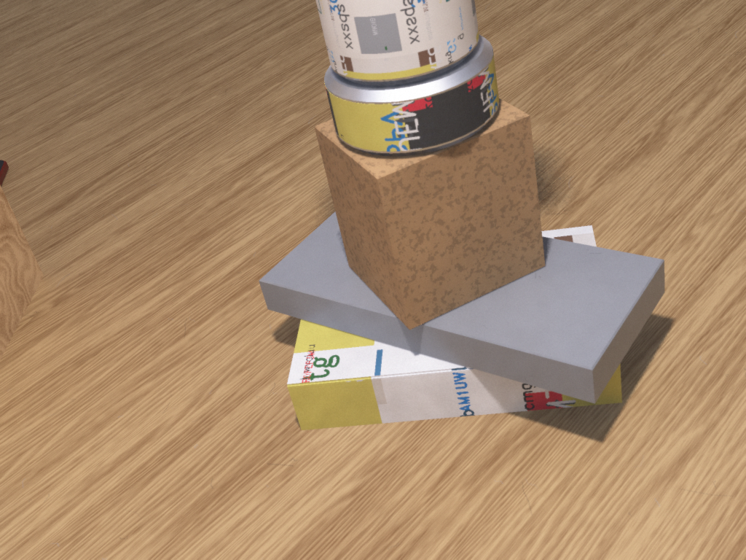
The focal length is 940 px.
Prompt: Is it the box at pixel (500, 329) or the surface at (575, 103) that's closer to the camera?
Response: The box at pixel (500, 329) is closer to the camera.

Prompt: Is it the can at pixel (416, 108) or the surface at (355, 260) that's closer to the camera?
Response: The can at pixel (416, 108) is closer to the camera.

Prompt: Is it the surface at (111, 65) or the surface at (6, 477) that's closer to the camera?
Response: The surface at (6, 477) is closer to the camera.

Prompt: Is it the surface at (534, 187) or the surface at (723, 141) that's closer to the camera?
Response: The surface at (534, 187) is closer to the camera.

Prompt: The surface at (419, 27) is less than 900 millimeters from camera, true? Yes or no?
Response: yes

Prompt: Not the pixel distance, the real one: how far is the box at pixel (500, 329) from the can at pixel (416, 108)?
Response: I'd say 124 millimeters.

